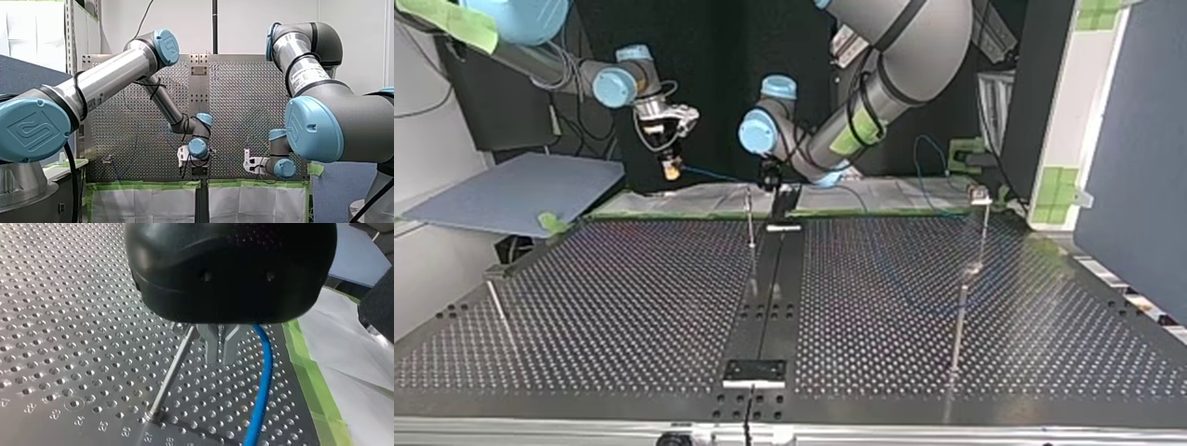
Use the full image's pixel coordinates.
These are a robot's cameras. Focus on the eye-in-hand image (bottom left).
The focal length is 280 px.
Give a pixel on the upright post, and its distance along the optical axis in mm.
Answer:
(172, 372), 233 mm

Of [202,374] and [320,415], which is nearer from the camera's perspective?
[202,374]

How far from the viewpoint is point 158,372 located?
1.033 feet

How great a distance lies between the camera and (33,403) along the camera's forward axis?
236 millimetres

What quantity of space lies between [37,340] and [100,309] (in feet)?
0.300

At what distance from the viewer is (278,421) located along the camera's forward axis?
0.326 m

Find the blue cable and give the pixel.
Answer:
(265, 376)

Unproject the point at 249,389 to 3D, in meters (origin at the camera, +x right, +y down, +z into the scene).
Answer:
(0.061, 0.058, 0.350)

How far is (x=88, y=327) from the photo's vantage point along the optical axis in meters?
0.329

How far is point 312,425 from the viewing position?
13.46 inches

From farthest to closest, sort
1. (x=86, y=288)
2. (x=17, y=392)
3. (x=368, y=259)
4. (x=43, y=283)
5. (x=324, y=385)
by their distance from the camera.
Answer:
(x=368, y=259) > (x=324, y=385) > (x=86, y=288) > (x=43, y=283) > (x=17, y=392)

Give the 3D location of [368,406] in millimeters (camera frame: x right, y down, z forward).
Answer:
(250, 94, 422)

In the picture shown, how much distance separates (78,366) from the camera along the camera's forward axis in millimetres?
281

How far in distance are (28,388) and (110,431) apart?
80 millimetres

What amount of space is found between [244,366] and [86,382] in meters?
0.202

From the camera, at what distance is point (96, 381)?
0.910ft

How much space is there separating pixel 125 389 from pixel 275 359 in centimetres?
23.5

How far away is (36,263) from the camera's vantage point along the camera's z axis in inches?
15.22

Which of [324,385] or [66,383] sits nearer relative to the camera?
[66,383]
